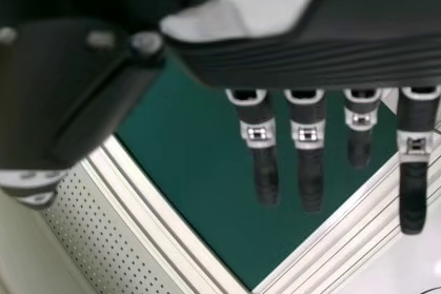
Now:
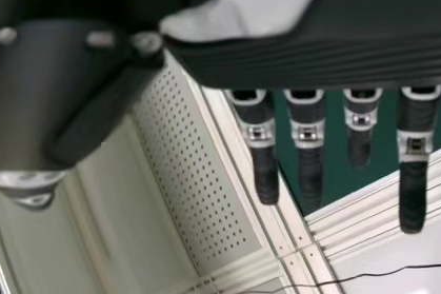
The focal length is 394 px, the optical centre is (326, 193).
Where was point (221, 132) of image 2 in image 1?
[145, 231]
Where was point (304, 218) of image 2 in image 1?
[252, 292]
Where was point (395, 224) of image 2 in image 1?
[341, 272]
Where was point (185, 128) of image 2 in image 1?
[110, 235]
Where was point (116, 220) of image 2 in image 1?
out of view
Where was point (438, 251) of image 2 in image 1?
[390, 284]
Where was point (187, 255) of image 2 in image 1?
out of view
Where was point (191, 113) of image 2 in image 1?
[111, 220]
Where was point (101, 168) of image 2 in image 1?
out of view
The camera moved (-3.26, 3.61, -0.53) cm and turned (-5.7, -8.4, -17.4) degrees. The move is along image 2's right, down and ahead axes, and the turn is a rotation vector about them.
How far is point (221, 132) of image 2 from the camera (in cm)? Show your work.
Same point in image 1: (145, 231)
Lens distortion: too large to triangulate
Depth by eye ≈ 87.5 cm
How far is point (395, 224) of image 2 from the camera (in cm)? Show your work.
Same point in image 1: (341, 272)
Lens distortion: small
With the camera's turn undone = (341, 272) rotated by (5.7, 8.4, 17.4) degrees = (380, 243)
Disparity in y = 243 - 224 = 19 px
Pixels from centre = 243 - 193 = 50 px
Depth = (focal length · move down - pixels from centre · move ahead) / disparity = (394 · 3.61 - 50 · (-0.53)) / 19 = (1422.34 - (-26.5)) / 19 = 1448.84 / 19 = 76.3 cm
